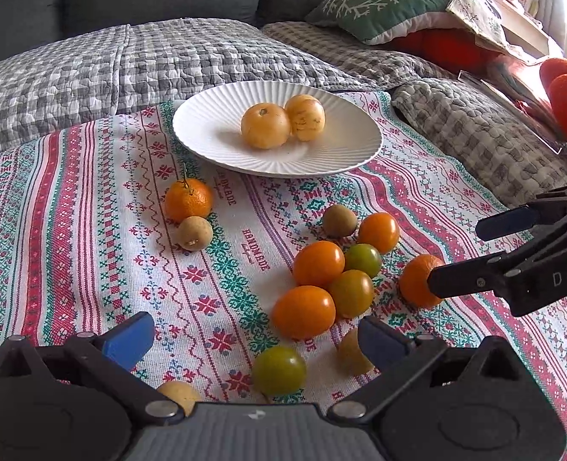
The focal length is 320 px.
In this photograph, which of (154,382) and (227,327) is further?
(227,327)

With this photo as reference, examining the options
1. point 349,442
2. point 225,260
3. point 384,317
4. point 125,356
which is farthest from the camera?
point 225,260

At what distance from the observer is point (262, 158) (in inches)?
12.19

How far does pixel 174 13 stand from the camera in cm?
66.9

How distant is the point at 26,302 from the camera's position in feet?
0.55

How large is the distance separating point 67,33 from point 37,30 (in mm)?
94

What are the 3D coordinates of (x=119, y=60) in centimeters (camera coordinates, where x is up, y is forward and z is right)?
(24.2, 35.7, -22.3)

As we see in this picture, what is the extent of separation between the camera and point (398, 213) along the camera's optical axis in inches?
11.13

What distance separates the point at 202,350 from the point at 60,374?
103 millimetres

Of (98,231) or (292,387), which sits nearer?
(292,387)

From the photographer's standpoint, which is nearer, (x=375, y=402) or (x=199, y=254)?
(x=375, y=402)

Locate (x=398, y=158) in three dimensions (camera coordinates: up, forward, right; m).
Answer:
(0.084, 0.349, 0.134)

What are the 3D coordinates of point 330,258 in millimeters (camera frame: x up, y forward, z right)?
(-18, 206, 31)

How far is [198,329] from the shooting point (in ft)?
0.59

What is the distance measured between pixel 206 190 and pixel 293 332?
0.13 metres

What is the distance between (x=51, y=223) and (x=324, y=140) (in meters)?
0.28

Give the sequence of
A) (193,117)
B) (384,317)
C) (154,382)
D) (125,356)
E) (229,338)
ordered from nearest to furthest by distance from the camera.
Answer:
(125,356) < (154,382) < (229,338) < (384,317) < (193,117)

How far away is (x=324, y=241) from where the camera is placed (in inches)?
8.45

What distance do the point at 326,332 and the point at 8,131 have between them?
0.43 m

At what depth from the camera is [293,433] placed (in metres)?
0.05

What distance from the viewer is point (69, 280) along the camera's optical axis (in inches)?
7.24

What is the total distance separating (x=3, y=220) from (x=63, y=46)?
0.55 m

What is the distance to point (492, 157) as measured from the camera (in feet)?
1.15
